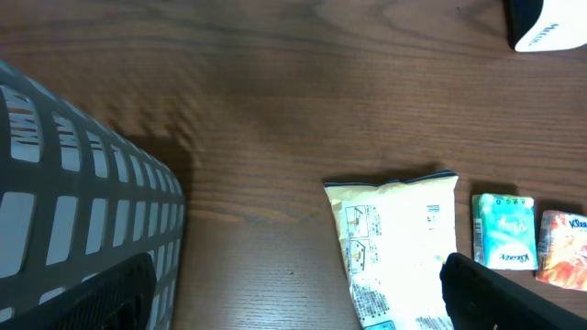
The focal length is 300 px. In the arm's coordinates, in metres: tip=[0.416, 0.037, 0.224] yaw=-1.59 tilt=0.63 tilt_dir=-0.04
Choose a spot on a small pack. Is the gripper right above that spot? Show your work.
Small pack: pixel (563, 227)
Spot straight below the gripper: (290, 232)
Offset right in the image ≈ 0.273 m
Offset up in the image ≈ 0.009 m
Image right, in the arm's axes = (cos(yaw), sin(yaw)) = (cos(-1.59), sin(-1.59)) = (-0.019, -1.000)
Image up, in the arm's axes = (-sin(yaw), cos(yaw)) = (1.000, -0.019)
Move = offset right · image right + offset up · image up = 0.273 · (-0.019, -1.000) + 0.009 · (1.000, -0.019) = (0.004, -0.273) m
New position = tip + move = (0.416, 0.037) + (0.004, -0.273) = (0.420, -0.236) m
Distance to move = √(0.004² + (-0.273)²) = 0.273 m
Lined up (within 0.02 m)? 0.273 ≥ 0.02, so no
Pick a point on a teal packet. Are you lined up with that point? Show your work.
Teal packet: pixel (504, 238)
Spot straight below the gripper: (290, 232)
Offset right in the image ≈ 0.211 m
Offset up in the image ≈ -0.002 m
Image right, in the arm's axes = (cos(yaw), sin(yaw)) = (cos(-1.59), sin(-1.59)) = (-0.019, -1.000)
Image up, in the arm's axes = (-sin(yaw), cos(yaw)) = (1.000, -0.019)
Move = offset right · image right + offset up · image up = 0.211 · (-0.019, -1.000) + (-0.002) · (1.000, -0.019) = (-0.006, -0.211) m
New position = tip + move = (0.416, 0.037) + (-0.006, -0.211) = (0.410, -0.174) m
Distance to move = √((-0.006)² + (-0.211)²) = 0.211 m
Lined up (within 0.02 m)? 0.211 ≥ 0.02, so no
